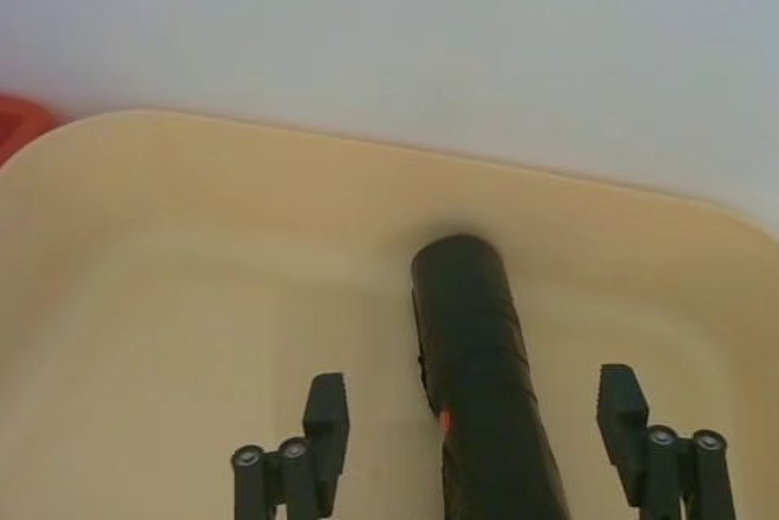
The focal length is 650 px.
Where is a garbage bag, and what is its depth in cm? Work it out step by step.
Pixel: (482, 369)
Opposite edges: (425, 394), (531, 377)
Apparent size = √((531 - 425)² + (394 - 377)²) = 107 px
Real size ≈ 4.4 cm
Distance = focal length × real size / apparent size = 650 × 4.4 / 107 = 26.7 cm
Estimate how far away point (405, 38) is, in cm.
26.8
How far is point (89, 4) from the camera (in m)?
0.28
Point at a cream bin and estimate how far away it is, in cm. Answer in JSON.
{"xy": [135, 286], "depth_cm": 32.5}
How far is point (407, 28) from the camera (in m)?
0.26
